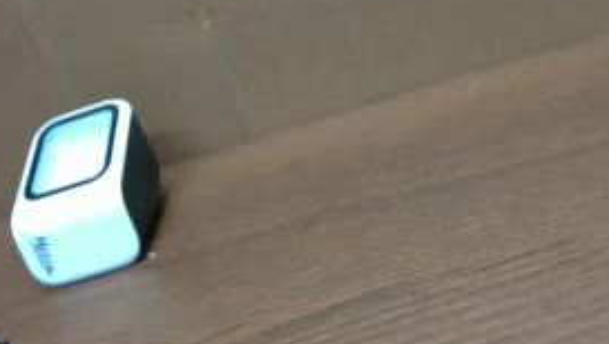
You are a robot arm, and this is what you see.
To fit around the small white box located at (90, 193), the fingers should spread eleven centimetres.
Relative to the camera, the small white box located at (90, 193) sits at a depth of fifty-one centimetres.
